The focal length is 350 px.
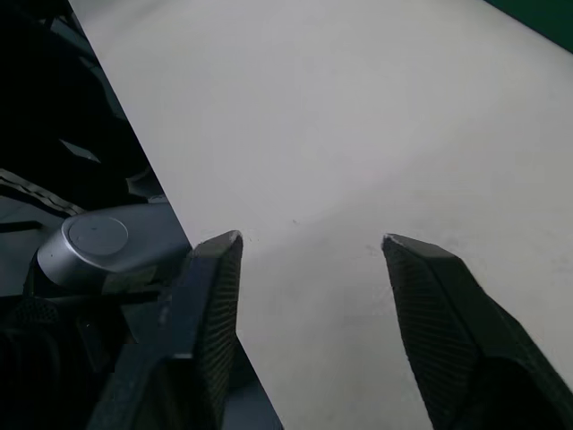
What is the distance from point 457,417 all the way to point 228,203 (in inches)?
5.57

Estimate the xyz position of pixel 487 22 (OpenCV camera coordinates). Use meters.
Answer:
(0.109, -0.104, 0.185)

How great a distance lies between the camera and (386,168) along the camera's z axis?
0.166 meters

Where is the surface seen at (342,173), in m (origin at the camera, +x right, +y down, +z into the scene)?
(0.028, -0.020, 0.172)

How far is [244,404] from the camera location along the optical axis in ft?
0.550

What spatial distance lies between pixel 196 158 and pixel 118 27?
6.41 inches

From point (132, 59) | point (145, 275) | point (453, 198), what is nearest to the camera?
point (453, 198)

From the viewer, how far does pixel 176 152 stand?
208 millimetres

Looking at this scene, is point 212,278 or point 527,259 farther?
point 527,259

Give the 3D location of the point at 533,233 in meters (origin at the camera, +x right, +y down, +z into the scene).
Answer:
(0.099, 0.007, 0.138)

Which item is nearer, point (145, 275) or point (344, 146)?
point (344, 146)

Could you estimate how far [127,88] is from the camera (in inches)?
9.64

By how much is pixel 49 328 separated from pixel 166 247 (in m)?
0.131

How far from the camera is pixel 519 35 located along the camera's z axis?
177mm

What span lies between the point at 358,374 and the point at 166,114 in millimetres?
187

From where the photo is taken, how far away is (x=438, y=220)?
0.149 metres

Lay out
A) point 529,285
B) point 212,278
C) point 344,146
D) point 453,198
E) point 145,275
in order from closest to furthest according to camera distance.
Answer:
point 212,278 → point 529,285 → point 453,198 → point 344,146 → point 145,275

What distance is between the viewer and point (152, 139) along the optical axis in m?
0.218

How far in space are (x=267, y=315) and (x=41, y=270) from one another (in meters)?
0.283

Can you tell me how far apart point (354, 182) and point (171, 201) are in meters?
0.101

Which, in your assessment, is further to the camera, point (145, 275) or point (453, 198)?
point (145, 275)

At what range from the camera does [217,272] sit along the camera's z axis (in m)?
0.070

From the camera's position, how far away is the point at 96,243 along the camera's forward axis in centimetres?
34.3
